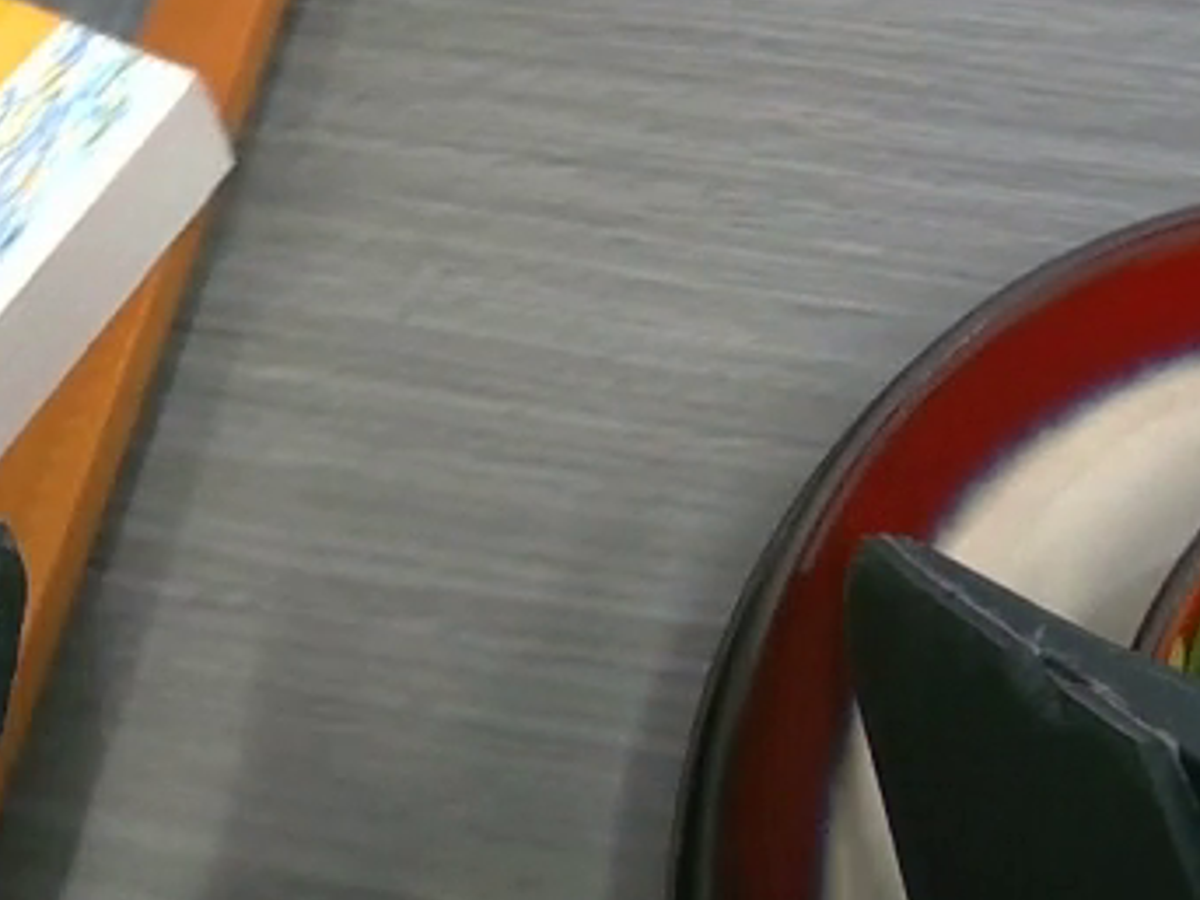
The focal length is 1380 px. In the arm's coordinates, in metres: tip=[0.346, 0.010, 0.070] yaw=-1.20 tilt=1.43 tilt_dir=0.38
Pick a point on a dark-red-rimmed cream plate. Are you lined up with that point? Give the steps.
Dark-red-rimmed cream plate: pixel (1089, 414)
Spot straight below the gripper: (479, 732)
Gap right in the picture ≈ 0.080 m
Gap up in the picture ≈ 0.027 m
Picture right, in the arm's axes = (cos(yaw), sin(yaw)) = (cos(-1.20), sin(-1.20)) = (0.362, -0.932)
Picture up, in the arm's axes = (-sin(yaw), cos(yaw)) = (0.932, 0.362)
Move = gap right * picture right + gap up * picture up = 0.080 * (0.362, -0.932) + 0.027 * (0.932, 0.362) = (0.054, -0.065) m
Goal = tip + move = (0.346, 0.010) + (0.054, -0.065) = (0.400, -0.055) m
Length of the move = sqrt(0.054^2 + (-0.065)^2) = 0.085 m
Lined up (within 0.02 m)? 0.085 >= 0.02, so no
